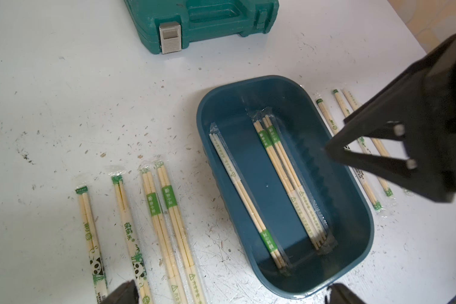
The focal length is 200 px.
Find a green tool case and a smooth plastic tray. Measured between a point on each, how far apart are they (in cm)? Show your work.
Green tool case: pixel (172, 23), depth ~ 29.3 cm
Smooth plastic tray: pixel (225, 107), depth ~ 28.3 cm
Offset across the image ~ 14.0 cm
Depth offset = 29.3 - 28.3 = 1.0 cm
Distance = sqrt(offset across the image**2 + depth offset**2) = sqrt(14.0**2 + 1.0**2) = 14.0 cm
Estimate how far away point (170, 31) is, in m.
0.296
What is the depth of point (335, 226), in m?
0.287
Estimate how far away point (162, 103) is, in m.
0.302
